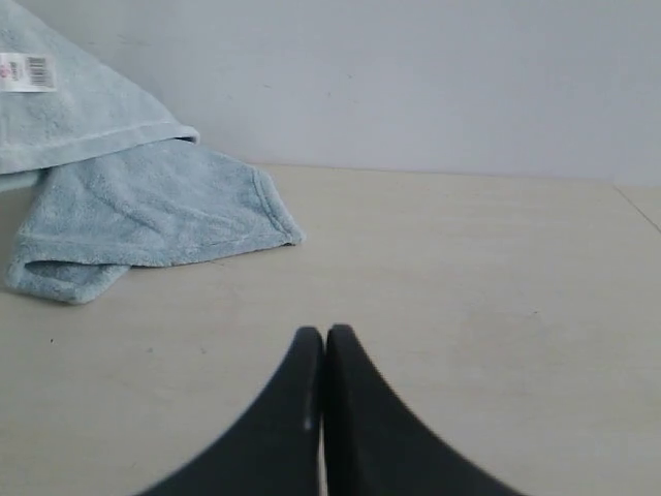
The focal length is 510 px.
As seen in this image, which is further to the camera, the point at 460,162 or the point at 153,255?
the point at 460,162

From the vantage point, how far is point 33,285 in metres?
0.43

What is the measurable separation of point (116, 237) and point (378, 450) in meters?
0.45

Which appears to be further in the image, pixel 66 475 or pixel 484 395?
pixel 484 395

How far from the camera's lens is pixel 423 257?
1.669ft

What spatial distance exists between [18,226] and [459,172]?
526mm

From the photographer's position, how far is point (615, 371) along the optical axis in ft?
1.26

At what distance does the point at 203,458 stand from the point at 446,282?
1.398 ft

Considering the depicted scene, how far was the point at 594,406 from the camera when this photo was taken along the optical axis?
1.162ft

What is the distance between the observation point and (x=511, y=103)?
2.106ft

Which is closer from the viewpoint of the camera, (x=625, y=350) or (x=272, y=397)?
(x=272, y=397)

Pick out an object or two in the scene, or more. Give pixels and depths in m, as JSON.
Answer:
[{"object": "towel", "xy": [135, 206], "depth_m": 0.483}]

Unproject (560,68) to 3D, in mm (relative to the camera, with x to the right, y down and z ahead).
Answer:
(278, -193, 617)

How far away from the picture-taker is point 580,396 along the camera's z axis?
1.185 ft

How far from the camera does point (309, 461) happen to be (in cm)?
6.7

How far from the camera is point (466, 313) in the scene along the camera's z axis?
1.428 feet

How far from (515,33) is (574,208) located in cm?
21.9

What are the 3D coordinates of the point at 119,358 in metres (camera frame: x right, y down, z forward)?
(-0.152, 0.093, 0.371)
